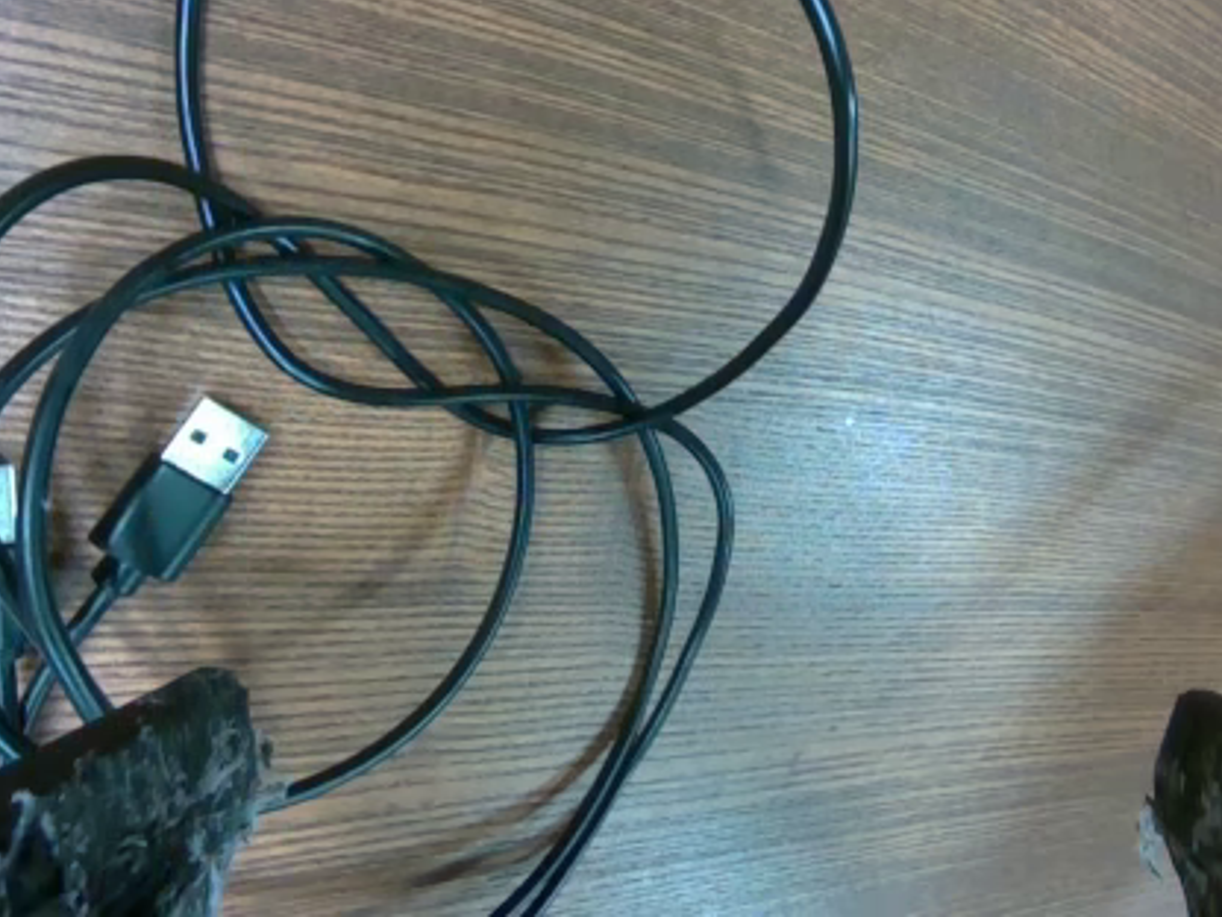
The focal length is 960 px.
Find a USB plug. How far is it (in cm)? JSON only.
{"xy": [151, 533], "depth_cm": 15.5}
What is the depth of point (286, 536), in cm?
17.4
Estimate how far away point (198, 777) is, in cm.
8.5
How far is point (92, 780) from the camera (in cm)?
7.1
